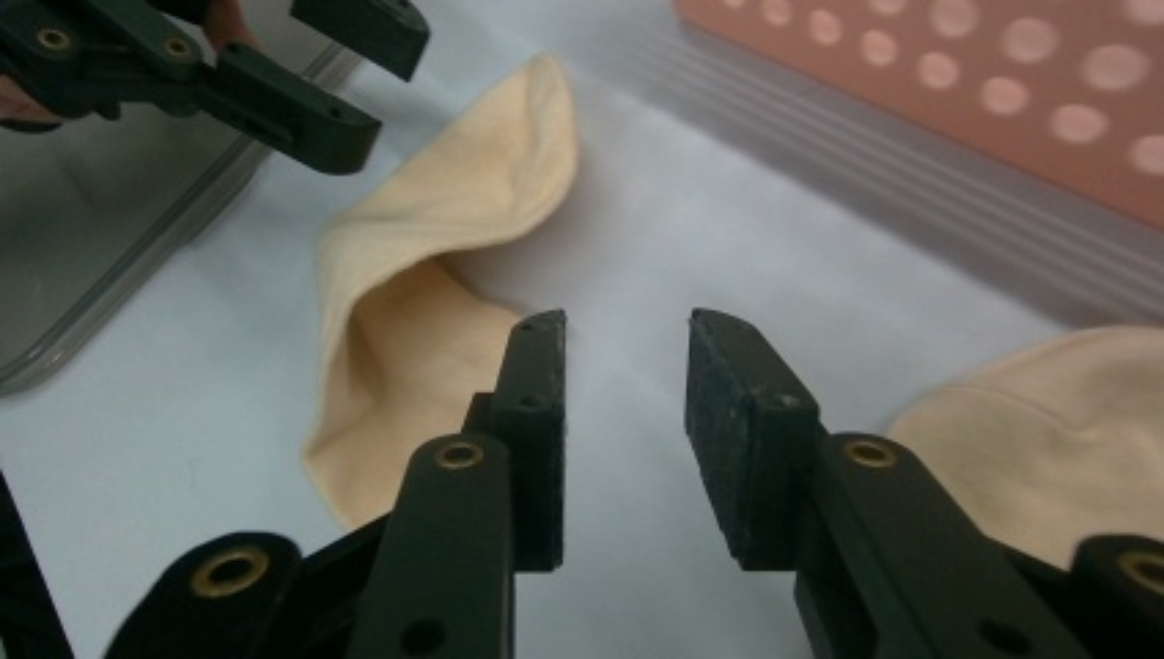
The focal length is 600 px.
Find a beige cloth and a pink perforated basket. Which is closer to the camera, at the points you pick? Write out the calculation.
Beige cloth: at (413, 336), depth: about 17.5 cm
Pink perforated basket: at (1028, 75), depth: about 12.2 cm
Compare the depths: 12.2 < 17.5
Closer: pink perforated basket
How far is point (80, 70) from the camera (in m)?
0.133
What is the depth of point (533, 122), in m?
0.181
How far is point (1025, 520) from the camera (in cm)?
11.9
